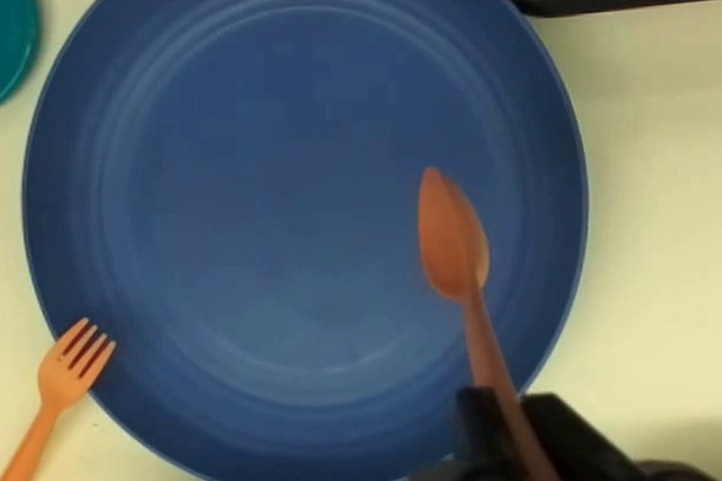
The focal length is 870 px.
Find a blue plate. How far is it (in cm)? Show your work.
Pixel: (279, 208)
Endpoints: (111, 361), (519, 15)
Size in the image = √((519 - 111)² + (361 - 15)²) = 535 px
Actual size ≈ 23.6 cm
Depth = focal length × actual size / size in the image = 870 × 23.6 / 535 = 38.4 cm
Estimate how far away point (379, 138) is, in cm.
38.2
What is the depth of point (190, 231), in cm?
40.7
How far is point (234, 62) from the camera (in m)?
0.389
